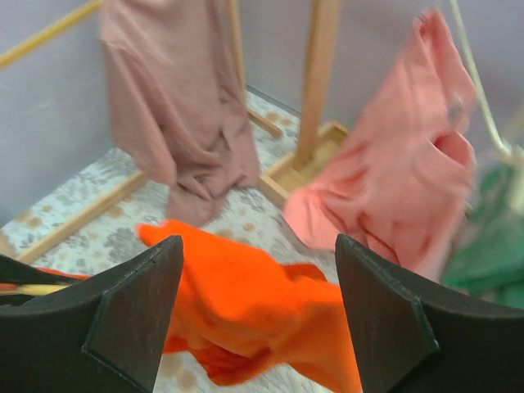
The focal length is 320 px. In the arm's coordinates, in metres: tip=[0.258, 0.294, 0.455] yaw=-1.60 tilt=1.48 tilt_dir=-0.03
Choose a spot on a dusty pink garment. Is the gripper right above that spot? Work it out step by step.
Dusty pink garment: at (162, 122)
Going straight down, the gripper lands at: (264, 295)
Error right in the picture ≈ -0.163 m
Error up in the picture ≈ 0.321 m
Picture right, in the arm's axes = (cos(yaw), sin(yaw)) = (cos(-1.60), sin(-1.60)) = (-0.029, -1.000)
Picture up, in the arm's axes = (-sin(yaw), cos(yaw)) = (1.000, -0.029)
Move = error right * picture right + error up * picture up = -0.163 * (-0.029, -1.000) + 0.321 * (1.000, -0.029) = (0.326, 0.154) m
New position = tip + move = (0.258, 0.294) + (0.326, 0.154) = (0.584, 0.448) m
Distance to move = sqrt(0.326^2 + 0.154^2) = 0.361 m
Lined up (within 0.02 m)? 0.361 >= 0.02, so no
